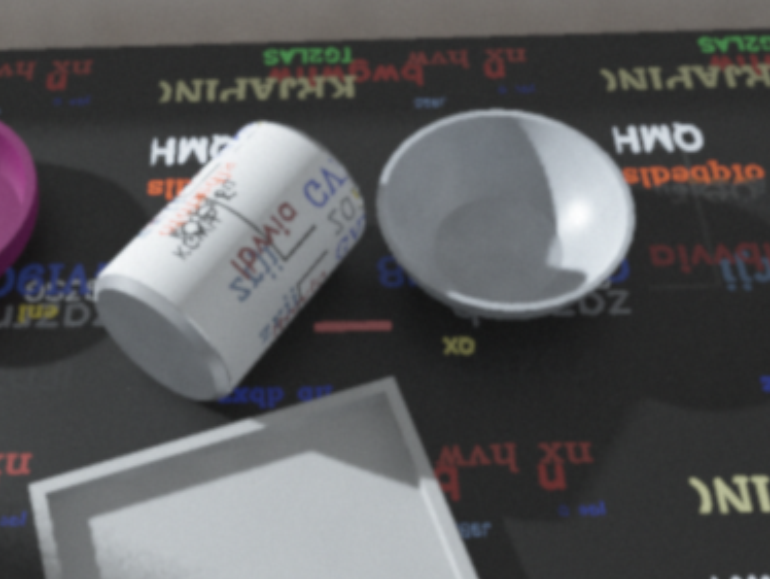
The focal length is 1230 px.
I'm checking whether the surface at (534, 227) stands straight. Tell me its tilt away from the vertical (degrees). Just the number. 89
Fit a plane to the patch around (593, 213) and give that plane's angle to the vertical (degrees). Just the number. 37
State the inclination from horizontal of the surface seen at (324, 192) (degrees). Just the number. 43
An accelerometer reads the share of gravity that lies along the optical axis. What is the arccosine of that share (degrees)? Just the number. 35
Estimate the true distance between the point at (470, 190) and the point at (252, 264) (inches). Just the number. 6
